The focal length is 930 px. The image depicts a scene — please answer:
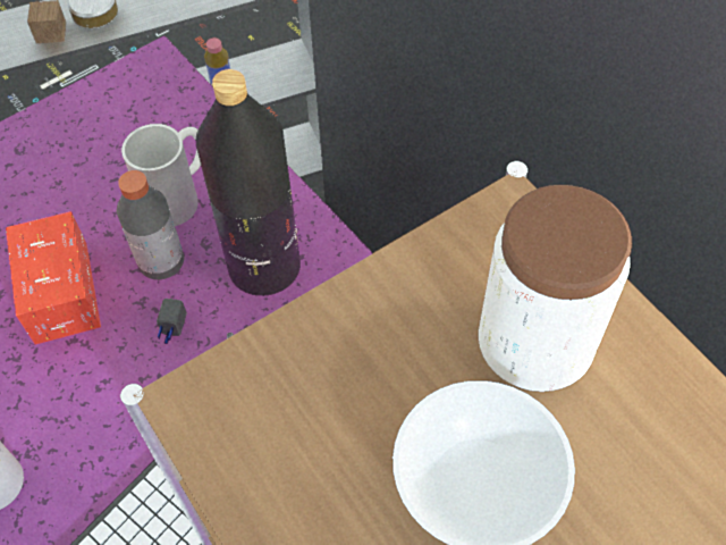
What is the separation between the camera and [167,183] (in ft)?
3.554

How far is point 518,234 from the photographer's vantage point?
480 millimetres

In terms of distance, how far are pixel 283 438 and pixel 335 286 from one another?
0.109 metres

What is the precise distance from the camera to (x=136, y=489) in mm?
953

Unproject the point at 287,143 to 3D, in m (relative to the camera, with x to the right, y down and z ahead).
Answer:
(-0.182, -0.310, 2.242)

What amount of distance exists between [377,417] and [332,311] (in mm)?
78

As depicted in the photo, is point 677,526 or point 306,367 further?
point 306,367

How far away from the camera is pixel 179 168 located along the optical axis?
108.3 cm

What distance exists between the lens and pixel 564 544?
514 mm

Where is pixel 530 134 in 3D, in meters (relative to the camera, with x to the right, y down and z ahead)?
(0.213, -0.175, 1.187)

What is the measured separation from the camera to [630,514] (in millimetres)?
522

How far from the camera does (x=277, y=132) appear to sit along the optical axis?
0.913 meters

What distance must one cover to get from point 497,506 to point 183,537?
1.639 ft

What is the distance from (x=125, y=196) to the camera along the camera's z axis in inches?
39.29

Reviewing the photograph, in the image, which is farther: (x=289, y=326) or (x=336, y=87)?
(x=336, y=87)

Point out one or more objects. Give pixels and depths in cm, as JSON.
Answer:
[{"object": "bottle", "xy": [248, 187], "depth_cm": 92.2}, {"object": "box", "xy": [52, 278], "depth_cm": 103.2}, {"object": "jar", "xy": [553, 285], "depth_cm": 46.5}, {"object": "bowl", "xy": [483, 466], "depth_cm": 53.4}]

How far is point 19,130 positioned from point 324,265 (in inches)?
18.43
